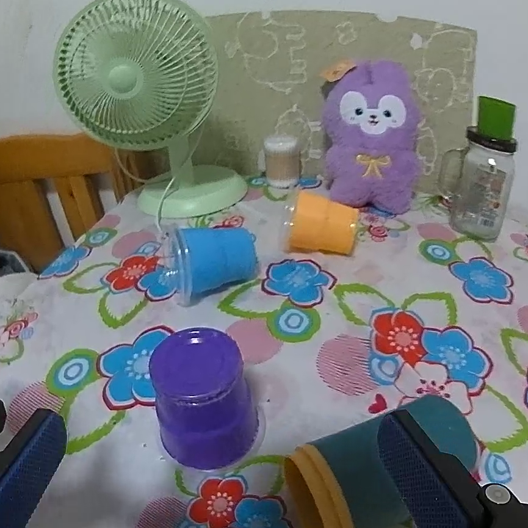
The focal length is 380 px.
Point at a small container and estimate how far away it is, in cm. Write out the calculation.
Position in the image: (317, 222)
Edges: (284, 220), (358, 224)
Span in the image = √((358 - 284)² + (224 - 220)²) = 74 px
True span ≈ 8.0 cm
Distance from the camera = focal length × true span / span in the image = 380 × 8.0 / 74 = 41.1 cm
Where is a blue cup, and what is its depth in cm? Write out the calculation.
Position in the image: (209, 260)
Edges: (213, 228), (213, 291)
Span in the image = 291 - 228 = 63 px
True span ≈ 6.1 cm
Distance from the camera = focal length × true span / span in the image = 380 × 6.1 / 63 = 36.8 cm
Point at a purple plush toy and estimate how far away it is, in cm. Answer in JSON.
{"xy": [371, 115], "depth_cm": 42.9}
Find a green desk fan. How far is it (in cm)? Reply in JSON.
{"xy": [133, 60], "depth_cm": 35.7}
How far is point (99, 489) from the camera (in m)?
0.231
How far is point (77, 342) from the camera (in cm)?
35.0
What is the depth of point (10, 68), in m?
0.609
